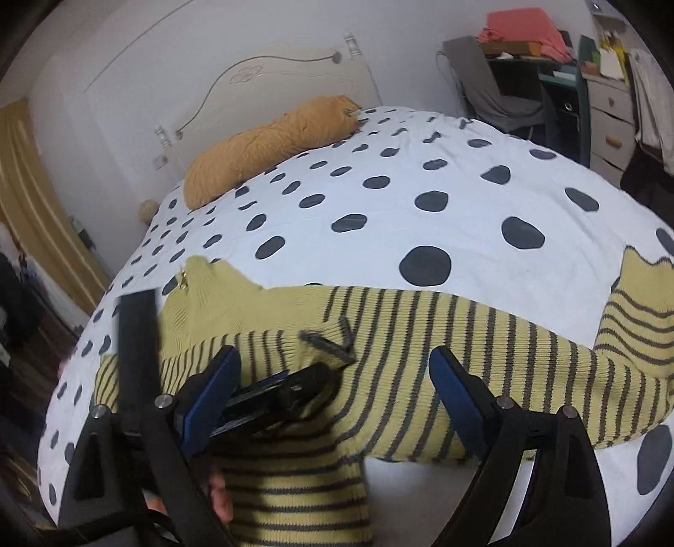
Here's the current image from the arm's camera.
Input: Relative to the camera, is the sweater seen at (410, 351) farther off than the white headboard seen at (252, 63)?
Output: no
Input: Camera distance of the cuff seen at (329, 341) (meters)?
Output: 0.203
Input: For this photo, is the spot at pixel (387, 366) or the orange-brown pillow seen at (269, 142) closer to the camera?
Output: spot at pixel (387, 366)
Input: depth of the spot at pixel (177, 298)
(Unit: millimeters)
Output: 396
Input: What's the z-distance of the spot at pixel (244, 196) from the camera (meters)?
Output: 0.789
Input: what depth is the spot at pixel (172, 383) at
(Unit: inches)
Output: 10.5
